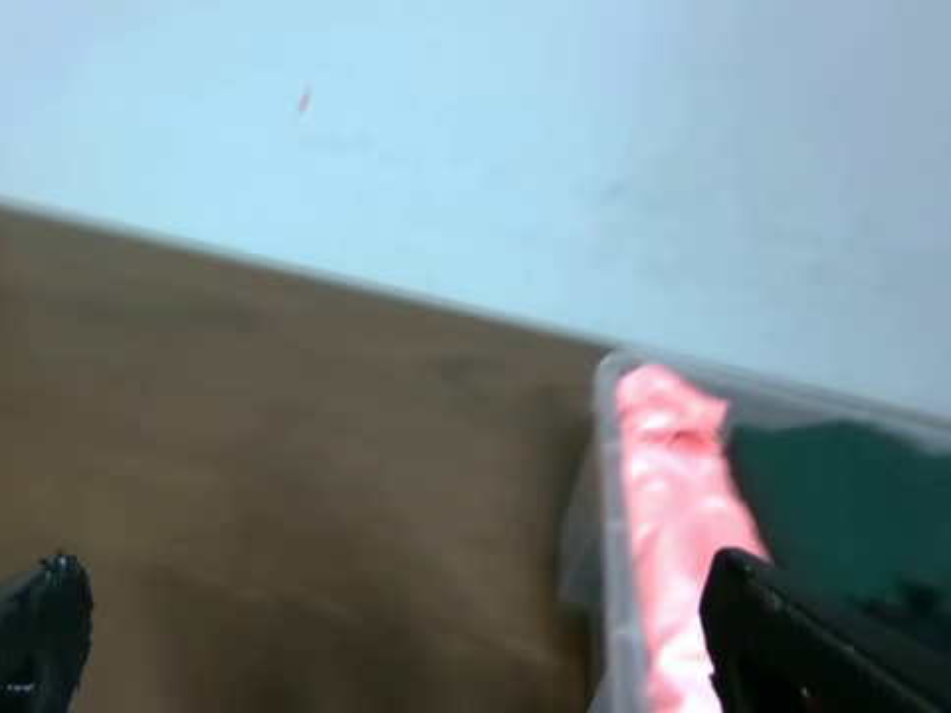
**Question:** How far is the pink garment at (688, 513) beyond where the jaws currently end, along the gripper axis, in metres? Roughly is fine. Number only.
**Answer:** 0.17

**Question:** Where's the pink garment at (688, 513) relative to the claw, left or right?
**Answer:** right

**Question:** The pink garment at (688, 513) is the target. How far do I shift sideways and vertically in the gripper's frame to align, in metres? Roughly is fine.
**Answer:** 0.14 right and 0.13 down

